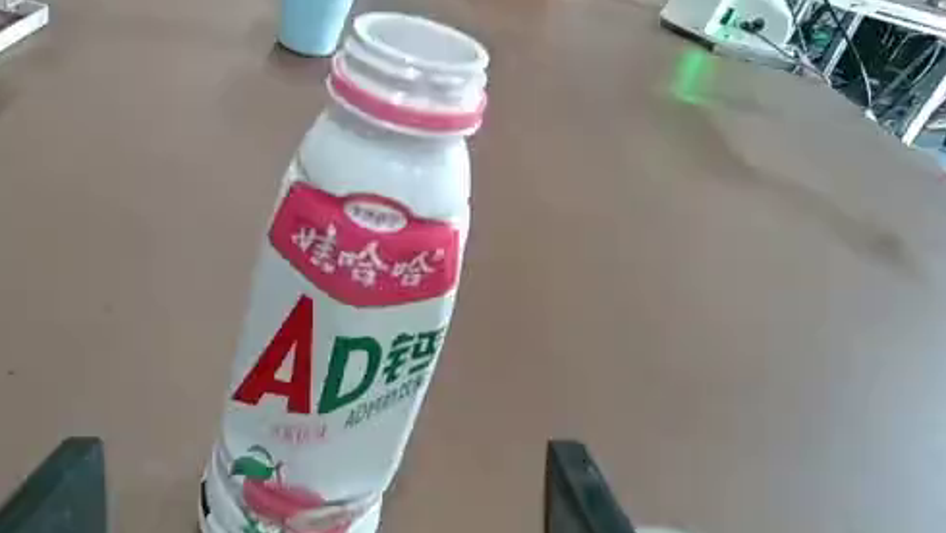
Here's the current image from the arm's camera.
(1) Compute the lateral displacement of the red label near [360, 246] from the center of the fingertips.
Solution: 0.005 m to the right
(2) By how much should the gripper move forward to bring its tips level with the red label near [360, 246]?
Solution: 0.039 m
